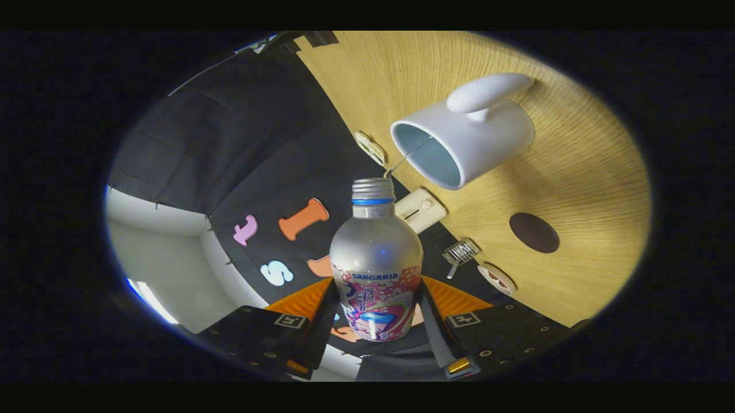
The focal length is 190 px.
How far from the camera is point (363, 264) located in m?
0.10

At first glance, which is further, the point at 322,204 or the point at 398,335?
the point at 322,204

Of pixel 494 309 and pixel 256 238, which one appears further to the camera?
pixel 256 238

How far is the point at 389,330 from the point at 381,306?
0.105 feet

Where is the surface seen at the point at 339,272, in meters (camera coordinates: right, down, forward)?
(-0.020, 0.042, 0.110)

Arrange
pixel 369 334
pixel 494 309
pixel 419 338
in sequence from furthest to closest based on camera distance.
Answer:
pixel 419 338, pixel 369 334, pixel 494 309

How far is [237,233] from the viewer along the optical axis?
954 millimetres

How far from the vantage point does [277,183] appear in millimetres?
881

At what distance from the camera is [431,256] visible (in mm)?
839

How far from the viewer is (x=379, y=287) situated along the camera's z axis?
102 mm

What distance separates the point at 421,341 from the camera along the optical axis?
31.81 inches

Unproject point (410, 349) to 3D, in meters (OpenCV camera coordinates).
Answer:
(0.232, 0.919, 0.811)

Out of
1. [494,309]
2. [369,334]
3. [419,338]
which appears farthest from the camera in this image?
[419,338]

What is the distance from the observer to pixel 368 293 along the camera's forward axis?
10.4 centimetres

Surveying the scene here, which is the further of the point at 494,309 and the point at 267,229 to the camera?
the point at 267,229

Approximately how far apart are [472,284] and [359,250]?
3.217 ft

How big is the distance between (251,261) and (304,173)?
706 mm

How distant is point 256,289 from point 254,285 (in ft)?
0.11

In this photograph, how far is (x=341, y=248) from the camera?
10.9 cm

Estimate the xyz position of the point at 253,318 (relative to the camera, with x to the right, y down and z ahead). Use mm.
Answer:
(-59, 60, 65)

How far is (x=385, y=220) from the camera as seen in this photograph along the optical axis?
0.365 ft

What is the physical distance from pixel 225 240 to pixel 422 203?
1.25m

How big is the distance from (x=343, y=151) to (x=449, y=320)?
921 millimetres
